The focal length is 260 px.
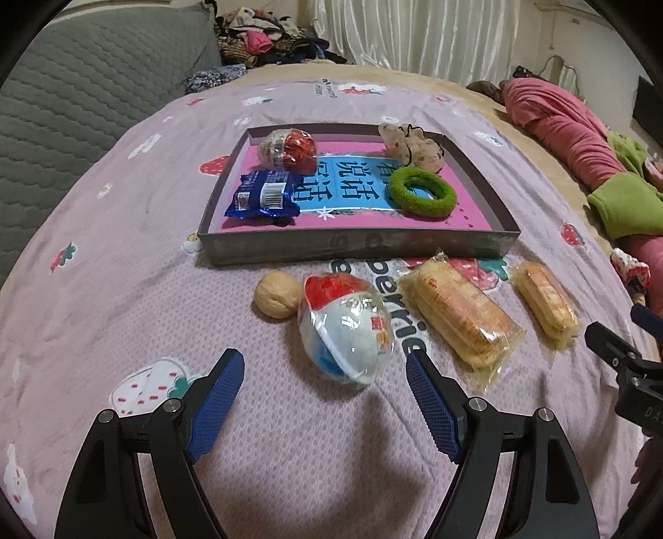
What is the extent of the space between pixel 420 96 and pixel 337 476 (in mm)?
840

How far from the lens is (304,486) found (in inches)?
4.25

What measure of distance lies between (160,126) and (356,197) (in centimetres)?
52.2

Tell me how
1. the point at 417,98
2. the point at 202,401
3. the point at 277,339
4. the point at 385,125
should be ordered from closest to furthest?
the point at 202,401 → the point at 277,339 → the point at 385,125 → the point at 417,98

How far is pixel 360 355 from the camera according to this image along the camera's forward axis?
0.417ft

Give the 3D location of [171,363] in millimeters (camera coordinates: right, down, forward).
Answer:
(-108, 55, 148)

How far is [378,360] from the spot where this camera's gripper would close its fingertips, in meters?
0.03

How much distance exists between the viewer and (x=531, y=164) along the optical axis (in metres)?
0.36

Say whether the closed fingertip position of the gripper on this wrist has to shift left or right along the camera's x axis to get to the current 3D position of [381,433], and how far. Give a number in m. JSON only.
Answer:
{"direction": "right", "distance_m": 0.031}

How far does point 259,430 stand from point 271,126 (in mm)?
369

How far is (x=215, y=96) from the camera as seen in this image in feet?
1.77

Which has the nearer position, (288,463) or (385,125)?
(288,463)

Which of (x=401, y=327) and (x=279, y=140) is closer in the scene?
(x=401, y=327)

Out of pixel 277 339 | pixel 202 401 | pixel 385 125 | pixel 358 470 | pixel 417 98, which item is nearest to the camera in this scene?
pixel 202 401

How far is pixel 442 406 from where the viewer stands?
0.07 metres

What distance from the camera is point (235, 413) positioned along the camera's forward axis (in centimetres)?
13.4

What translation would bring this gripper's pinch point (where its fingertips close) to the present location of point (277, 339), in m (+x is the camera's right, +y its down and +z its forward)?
(-0.034, 0.003, 0.039)

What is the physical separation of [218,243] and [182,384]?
0.373 feet

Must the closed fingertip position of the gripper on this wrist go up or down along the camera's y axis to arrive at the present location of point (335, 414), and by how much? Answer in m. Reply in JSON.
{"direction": "down", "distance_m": 0.041}

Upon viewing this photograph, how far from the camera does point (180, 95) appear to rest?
2.366ft

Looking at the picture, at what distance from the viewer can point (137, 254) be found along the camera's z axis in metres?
0.20

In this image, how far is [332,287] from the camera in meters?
0.14

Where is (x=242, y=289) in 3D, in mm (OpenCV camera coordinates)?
(-67, 4, 196)

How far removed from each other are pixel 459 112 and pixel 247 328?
2.373ft

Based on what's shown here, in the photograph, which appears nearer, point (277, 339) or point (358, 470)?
point (358, 470)

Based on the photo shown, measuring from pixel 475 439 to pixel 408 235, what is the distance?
0.555ft

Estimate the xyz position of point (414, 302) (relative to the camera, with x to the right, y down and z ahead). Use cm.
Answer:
(6.4, 1.4, 18.2)
